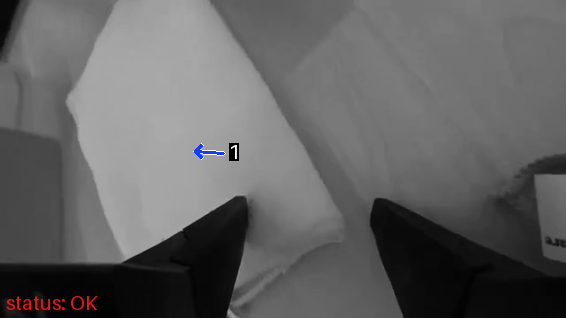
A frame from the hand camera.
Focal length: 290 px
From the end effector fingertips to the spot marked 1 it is 76 mm.
